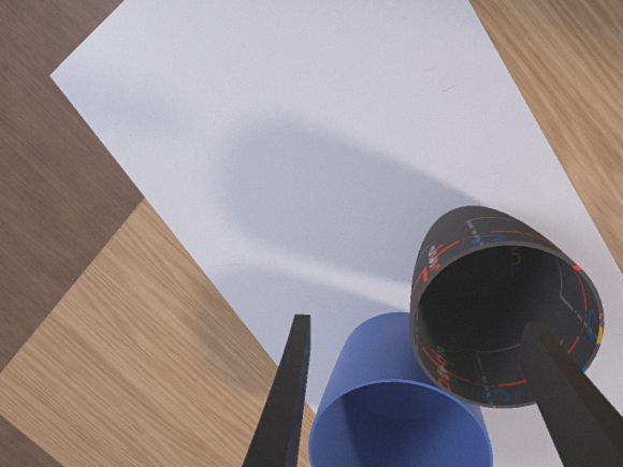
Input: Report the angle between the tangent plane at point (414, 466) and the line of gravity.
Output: 3°
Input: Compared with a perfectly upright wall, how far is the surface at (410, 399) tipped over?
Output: 90°
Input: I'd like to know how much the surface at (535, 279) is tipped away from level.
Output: 83°
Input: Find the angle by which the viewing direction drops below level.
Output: 70°
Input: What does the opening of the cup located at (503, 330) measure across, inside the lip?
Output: 3.3in
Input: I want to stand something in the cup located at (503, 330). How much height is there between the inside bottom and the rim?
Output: 4.5in
